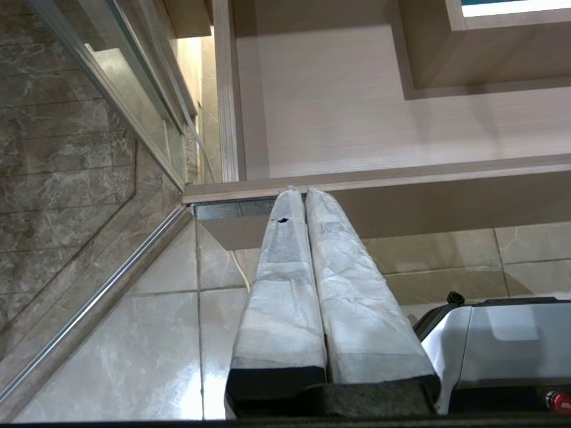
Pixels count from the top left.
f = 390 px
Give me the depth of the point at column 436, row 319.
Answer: 0.495 meters
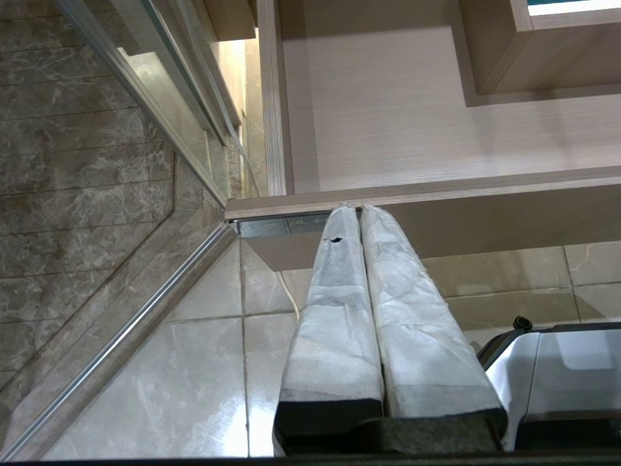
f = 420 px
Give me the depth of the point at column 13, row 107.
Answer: 0.847 meters
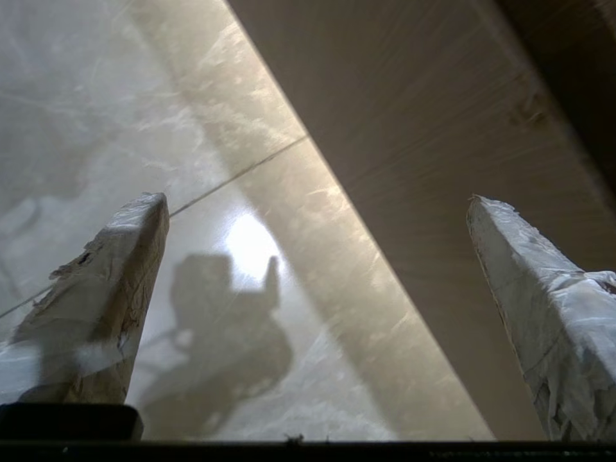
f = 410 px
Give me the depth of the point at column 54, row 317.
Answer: 0.075 meters
